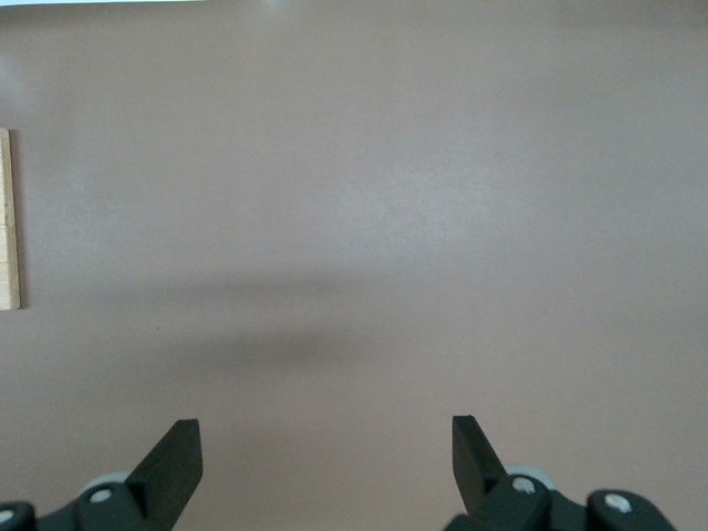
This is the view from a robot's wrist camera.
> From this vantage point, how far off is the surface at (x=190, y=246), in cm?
~56.8cm
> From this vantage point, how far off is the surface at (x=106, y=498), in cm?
~10.3cm
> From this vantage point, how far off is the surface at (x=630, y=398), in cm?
~58.3cm
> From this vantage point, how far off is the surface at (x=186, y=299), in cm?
~57.4cm
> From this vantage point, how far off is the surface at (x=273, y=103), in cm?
~55.3cm
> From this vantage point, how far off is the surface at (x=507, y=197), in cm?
~56.1cm
